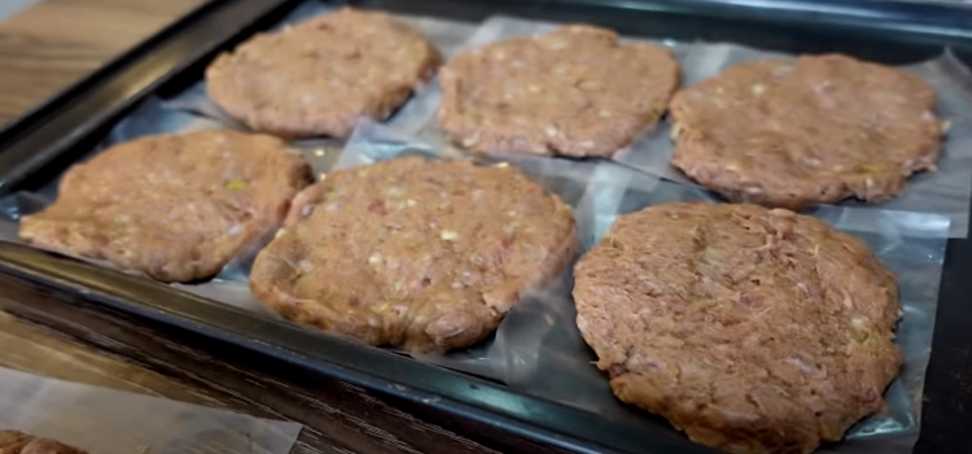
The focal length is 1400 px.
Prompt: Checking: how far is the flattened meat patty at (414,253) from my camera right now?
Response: About 44.8 cm from the camera.

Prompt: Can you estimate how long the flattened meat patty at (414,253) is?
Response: close to 10.5 cm

